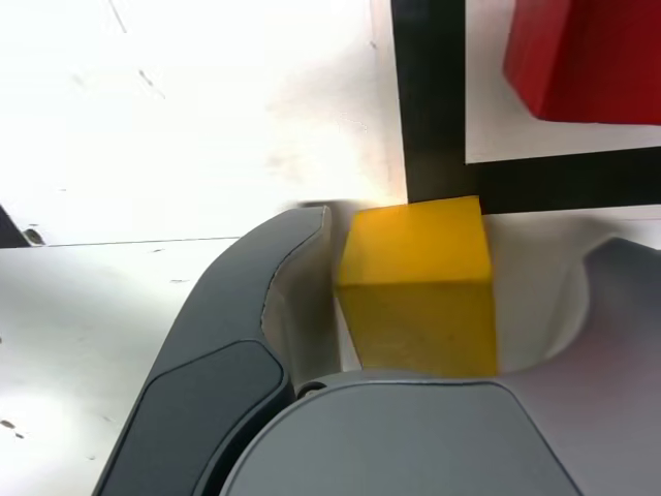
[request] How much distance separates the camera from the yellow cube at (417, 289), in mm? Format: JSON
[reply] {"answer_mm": 106}
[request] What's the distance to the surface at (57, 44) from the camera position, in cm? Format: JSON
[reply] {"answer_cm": 12.4}
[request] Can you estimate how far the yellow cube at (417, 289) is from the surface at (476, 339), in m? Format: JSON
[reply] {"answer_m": 0.023}
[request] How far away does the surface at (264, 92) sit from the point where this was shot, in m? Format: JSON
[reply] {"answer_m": 0.121}
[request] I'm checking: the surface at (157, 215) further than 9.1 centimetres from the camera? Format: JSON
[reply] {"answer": true}
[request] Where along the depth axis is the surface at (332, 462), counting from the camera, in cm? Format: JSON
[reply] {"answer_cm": 5.2}
